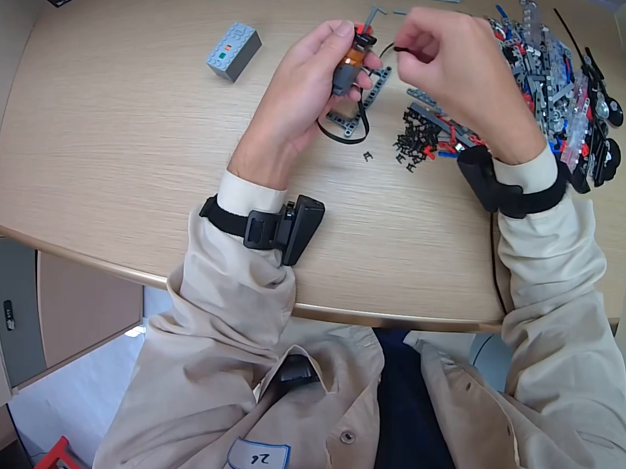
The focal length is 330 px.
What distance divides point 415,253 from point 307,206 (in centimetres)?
14.1

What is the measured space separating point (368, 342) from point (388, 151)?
9.51 inches

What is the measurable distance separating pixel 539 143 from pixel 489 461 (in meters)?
0.251

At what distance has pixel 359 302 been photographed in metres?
0.373

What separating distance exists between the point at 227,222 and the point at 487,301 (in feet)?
1.027

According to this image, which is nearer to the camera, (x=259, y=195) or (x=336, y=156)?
(x=259, y=195)

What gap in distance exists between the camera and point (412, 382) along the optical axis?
0.333 metres

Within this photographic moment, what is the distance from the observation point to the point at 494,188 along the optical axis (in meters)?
0.259

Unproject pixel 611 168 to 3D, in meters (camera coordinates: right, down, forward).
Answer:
(0.434, -0.090, 0.320)

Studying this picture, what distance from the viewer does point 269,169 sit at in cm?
27.2

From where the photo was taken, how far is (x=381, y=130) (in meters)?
0.353

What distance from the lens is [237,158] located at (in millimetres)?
263

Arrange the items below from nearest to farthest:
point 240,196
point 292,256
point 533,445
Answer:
point 533,445 → point 240,196 → point 292,256

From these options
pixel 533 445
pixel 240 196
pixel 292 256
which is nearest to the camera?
pixel 533 445

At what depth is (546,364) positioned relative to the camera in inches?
9.04

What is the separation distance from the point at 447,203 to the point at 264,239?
21.1 centimetres

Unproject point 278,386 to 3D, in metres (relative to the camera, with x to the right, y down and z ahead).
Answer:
(-0.041, 0.170, 0.337)

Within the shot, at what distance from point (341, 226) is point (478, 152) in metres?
0.170

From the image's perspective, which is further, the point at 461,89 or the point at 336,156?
the point at 336,156

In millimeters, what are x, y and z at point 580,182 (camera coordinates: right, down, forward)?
(363, -65, 330)

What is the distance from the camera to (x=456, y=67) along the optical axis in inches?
7.66

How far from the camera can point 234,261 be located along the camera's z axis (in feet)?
0.911
